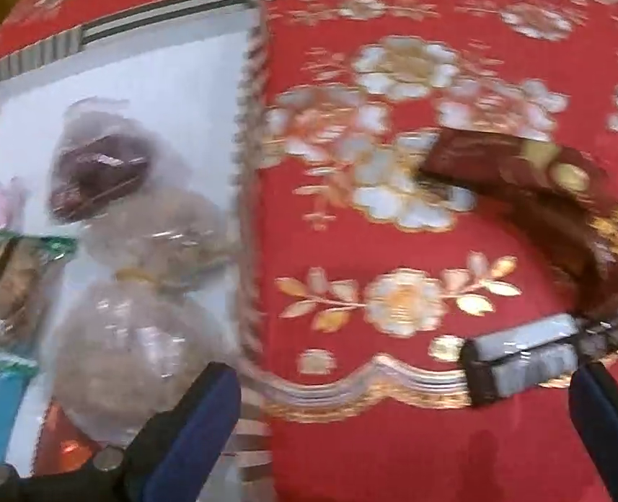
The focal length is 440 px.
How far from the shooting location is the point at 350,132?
0.698 feet

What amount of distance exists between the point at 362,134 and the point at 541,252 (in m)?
0.102

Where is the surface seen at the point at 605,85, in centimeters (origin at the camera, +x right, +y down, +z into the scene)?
(17.3, -10.2, 20.9)

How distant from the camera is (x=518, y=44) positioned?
0.752 ft

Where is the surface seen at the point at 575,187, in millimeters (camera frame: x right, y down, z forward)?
(104, -25, 150)

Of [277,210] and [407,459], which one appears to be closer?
[407,459]

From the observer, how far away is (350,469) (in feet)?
0.495

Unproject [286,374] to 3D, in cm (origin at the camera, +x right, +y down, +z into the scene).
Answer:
(-1.0, 4.8, 16.9)

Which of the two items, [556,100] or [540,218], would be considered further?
[556,100]

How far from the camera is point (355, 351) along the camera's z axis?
0.554ft

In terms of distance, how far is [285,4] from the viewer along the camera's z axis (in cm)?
26.7

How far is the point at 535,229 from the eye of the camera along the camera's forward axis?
0.557 ft

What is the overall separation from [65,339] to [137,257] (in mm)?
43

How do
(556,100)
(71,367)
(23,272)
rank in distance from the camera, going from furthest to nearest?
1. (556,100)
2. (23,272)
3. (71,367)

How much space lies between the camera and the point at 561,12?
241 millimetres

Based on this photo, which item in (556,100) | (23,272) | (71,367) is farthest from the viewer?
(556,100)

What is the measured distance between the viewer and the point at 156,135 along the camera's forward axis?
227mm

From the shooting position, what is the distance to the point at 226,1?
23.3cm

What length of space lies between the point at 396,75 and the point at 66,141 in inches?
6.72

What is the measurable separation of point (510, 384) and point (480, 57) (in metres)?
0.184

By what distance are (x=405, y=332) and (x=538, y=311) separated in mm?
57

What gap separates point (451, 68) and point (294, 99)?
89 millimetres

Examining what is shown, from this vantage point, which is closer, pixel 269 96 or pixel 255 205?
pixel 255 205
